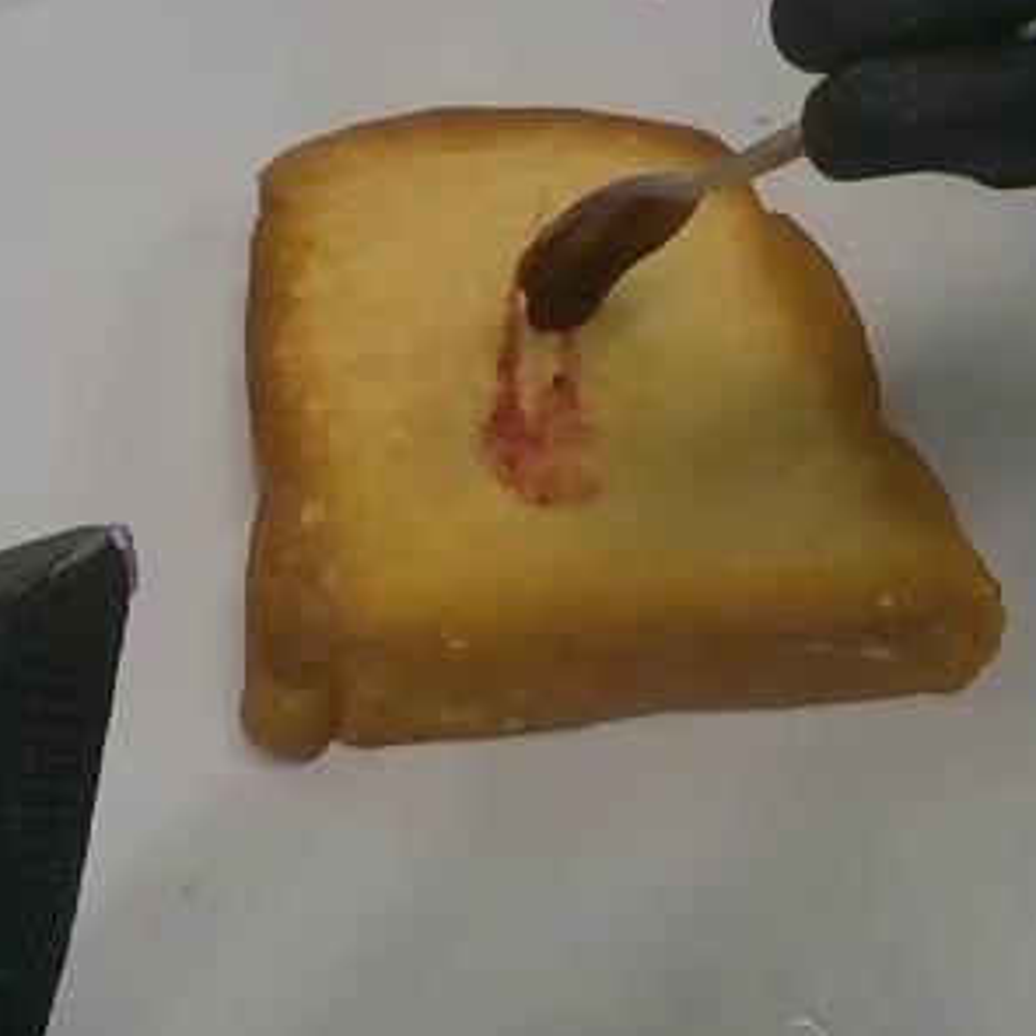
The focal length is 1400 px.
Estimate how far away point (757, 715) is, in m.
0.21
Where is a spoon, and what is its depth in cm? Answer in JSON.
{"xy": [663, 208], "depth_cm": 22.8}
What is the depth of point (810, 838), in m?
0.20
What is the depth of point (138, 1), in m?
0.33
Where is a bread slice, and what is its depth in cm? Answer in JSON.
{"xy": [607, 442], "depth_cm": 22.6}
